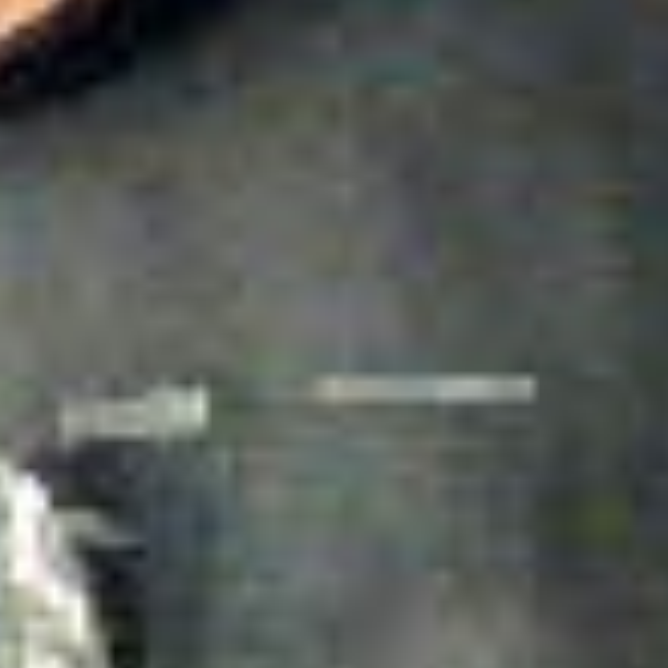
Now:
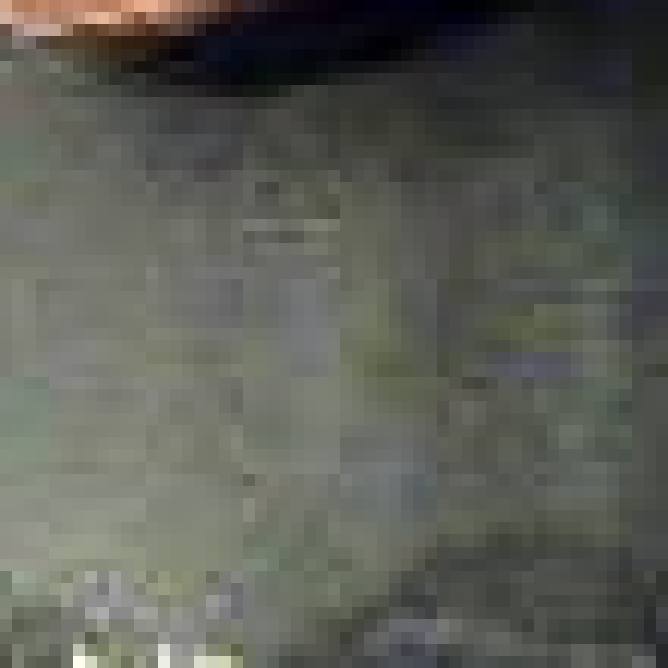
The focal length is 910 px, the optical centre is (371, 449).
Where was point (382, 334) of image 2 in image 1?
[94, 244]
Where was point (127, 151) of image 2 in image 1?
out of view
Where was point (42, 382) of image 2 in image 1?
out of view
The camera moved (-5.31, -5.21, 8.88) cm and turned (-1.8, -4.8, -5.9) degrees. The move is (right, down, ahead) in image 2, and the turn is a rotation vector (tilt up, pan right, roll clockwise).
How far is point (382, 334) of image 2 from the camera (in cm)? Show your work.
In image 1: (94, 244)
Lens distortion: too large to triangulate
Estimated depth ≈ 16.6 cm
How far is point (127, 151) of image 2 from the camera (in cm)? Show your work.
In image 1: out of view, so can't triangulate
Estimated depth ≈ 23.1 cm
